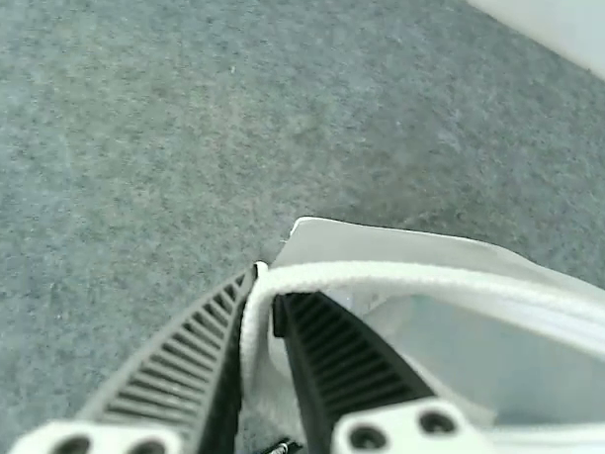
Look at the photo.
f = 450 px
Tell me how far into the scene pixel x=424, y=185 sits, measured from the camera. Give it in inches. Depth: 12 inches.
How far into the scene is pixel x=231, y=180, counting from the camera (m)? I'd estimate 0.29 meters.
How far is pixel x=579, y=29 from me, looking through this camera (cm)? 36 centimeters.
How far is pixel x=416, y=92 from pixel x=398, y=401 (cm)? It comes to 29 centimeters.
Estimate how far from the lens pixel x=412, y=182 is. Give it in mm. Maybe 316 millimeters.
